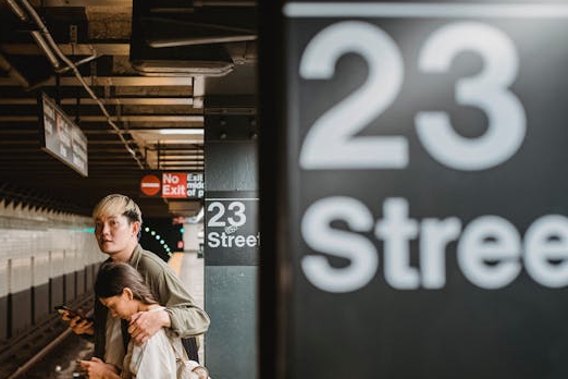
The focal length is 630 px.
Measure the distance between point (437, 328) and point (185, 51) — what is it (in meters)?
3.32

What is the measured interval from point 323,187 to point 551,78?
1.57ft

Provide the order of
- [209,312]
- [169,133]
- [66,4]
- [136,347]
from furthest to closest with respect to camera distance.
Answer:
[169,133], [209,312], [66,4], [136,347]

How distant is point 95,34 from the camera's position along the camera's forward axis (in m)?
5.56

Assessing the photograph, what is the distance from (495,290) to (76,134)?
588 cm

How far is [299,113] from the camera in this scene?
3.83 feet

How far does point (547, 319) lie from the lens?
3.91ft

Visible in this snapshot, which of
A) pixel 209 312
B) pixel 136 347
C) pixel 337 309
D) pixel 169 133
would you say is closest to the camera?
pixel 337 309

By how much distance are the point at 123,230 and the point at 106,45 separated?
2.61 metres

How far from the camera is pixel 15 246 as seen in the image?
18.5 m

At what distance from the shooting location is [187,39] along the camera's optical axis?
12.1 ft

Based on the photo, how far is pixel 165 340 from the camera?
3029 mm

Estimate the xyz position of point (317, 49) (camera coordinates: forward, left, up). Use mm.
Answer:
(1180, -62, 261)

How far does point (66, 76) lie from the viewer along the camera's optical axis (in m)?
6.57

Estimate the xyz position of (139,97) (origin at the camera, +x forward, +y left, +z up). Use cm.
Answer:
(737, 170, 108)

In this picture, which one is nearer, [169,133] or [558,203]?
[558,203]

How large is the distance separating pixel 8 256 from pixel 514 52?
18.5 meters

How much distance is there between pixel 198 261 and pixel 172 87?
83.4 ft

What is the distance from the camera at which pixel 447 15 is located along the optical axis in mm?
1212

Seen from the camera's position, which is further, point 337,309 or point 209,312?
point 209,312

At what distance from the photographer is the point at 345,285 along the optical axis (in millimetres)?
1161

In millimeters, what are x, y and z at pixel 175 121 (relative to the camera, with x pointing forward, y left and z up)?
(9365, 1624, 1018)

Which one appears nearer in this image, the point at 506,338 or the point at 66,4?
the point at 506,338
